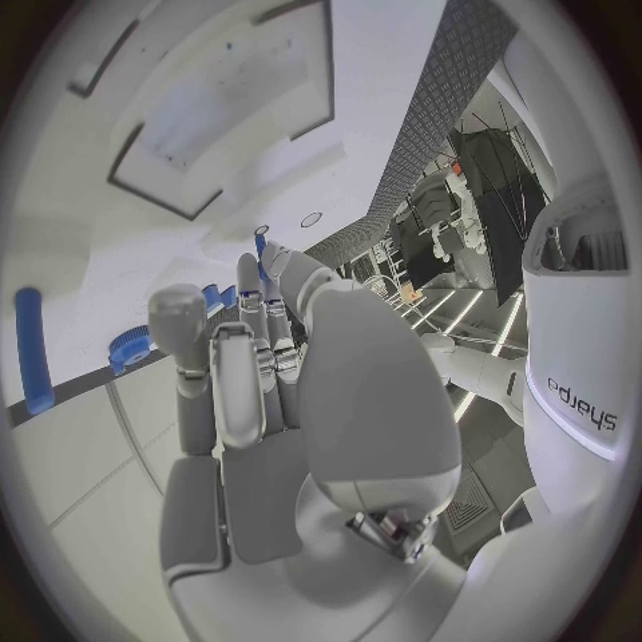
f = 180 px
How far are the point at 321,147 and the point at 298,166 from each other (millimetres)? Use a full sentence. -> The actual distance between the point at 321,147 and the point at 298,166 is close to 16 mm.
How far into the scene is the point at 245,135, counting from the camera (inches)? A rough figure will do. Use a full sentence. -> Relative to the camera, the point at 245,135 sits at a depth of 2 in.
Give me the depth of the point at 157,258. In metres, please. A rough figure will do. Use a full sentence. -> In this image, the depth of the point at 157,258 is roughly 0.09 m.
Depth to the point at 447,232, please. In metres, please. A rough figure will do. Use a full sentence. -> Seen from the camera, the point at 447,232 lies at a depth of 1.86 m.
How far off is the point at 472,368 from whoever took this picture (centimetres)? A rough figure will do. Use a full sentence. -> The range from the camera to the point at 472,368 is 34 cm.
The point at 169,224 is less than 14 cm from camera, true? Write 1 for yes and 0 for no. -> 1
